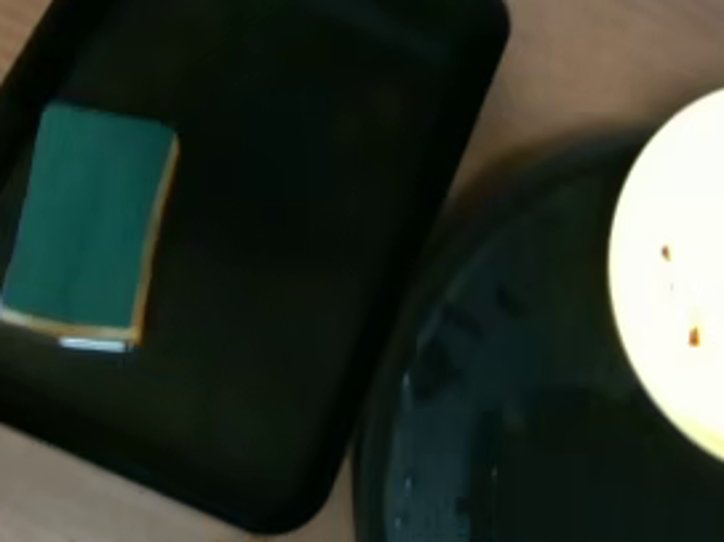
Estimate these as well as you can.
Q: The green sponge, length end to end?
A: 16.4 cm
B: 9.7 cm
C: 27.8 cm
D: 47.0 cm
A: B
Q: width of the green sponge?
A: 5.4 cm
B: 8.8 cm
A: A
